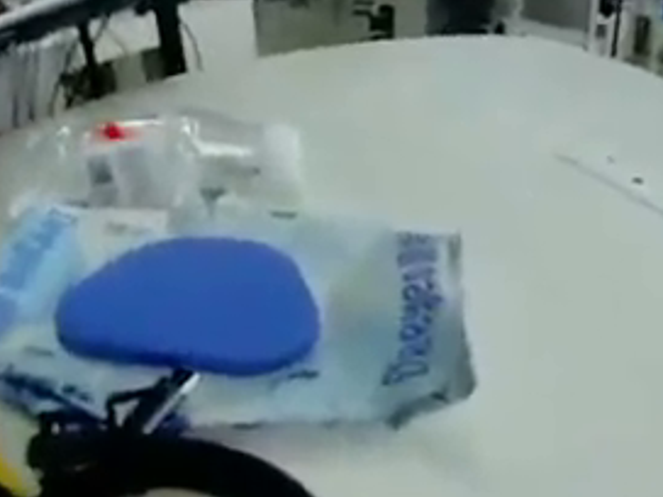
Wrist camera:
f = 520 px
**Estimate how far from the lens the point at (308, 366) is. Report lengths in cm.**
It's 16.6 cm away.

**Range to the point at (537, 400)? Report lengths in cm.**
Its depth is about 16.2 cm.

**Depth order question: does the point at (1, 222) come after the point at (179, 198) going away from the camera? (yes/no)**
yes

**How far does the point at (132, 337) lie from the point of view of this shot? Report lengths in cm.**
Roughly 17.9 cm from the viewpoint.

